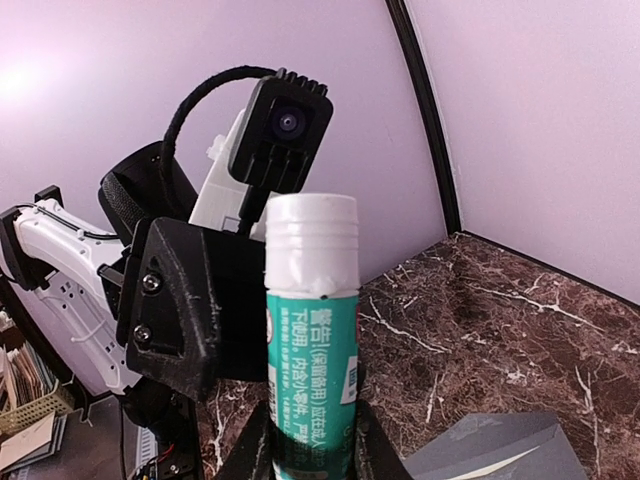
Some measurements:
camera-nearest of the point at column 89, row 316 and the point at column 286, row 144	the point at column 286, row 144
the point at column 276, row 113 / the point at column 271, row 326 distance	10.1 cm
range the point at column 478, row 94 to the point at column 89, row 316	77.2 cm
